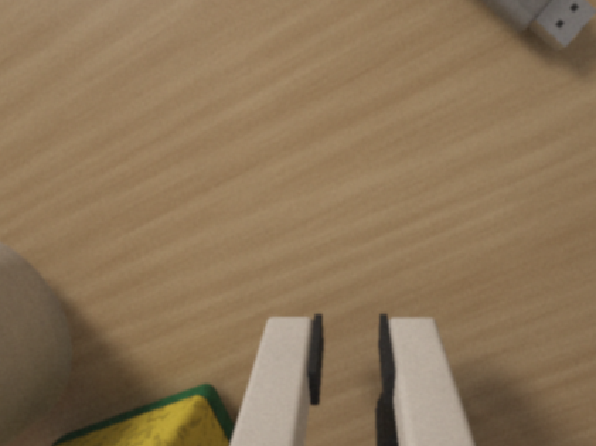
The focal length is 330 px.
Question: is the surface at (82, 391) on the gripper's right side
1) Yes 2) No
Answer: 2

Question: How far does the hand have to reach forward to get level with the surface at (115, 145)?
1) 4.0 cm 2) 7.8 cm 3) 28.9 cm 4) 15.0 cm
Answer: 1

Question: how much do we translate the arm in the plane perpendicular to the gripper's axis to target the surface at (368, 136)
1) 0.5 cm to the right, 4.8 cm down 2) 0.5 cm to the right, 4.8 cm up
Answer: 2

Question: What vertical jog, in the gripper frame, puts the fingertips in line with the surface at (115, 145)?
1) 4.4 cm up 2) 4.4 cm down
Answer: 1

